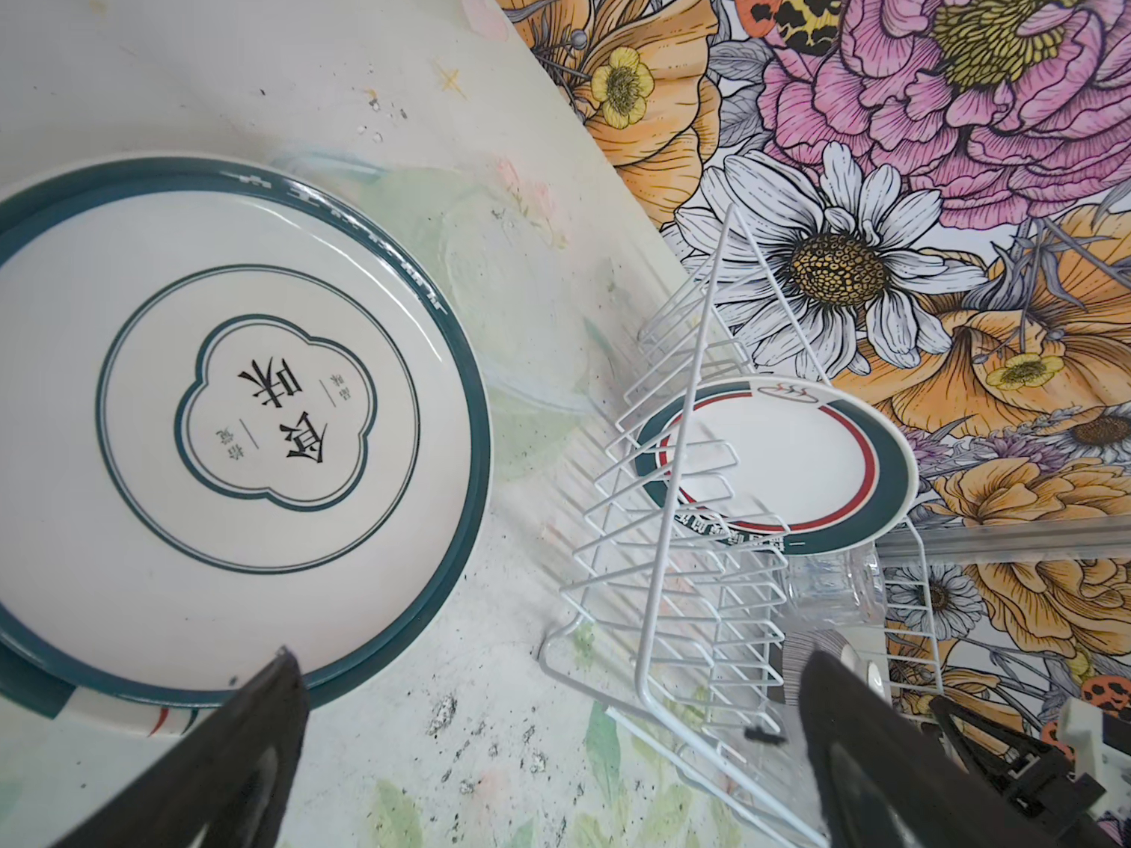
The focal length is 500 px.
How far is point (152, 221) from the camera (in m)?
0.181
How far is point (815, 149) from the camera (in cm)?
46.4
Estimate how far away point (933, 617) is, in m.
0.807
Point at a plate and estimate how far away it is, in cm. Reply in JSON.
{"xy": [182, 363], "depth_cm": 18.4}
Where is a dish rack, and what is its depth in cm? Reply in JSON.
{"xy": [681, 594], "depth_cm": 39.0}
